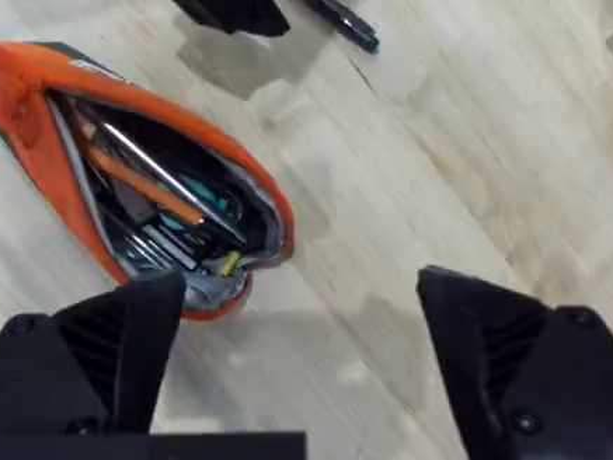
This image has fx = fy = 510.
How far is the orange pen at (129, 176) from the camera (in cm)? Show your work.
Real span ~ 8.8 cm
Endpoints: (86, 149), (201, 222)
Span in pixels = sqrt((201 - 86)**2 + (222 - 149)**2) = 136 px
Depth = focal length * real span / span in pixels = 510 * 8.8 / 136 = 33.0 cm
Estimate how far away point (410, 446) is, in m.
0.39
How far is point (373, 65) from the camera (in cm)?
40.5
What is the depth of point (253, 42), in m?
0.39
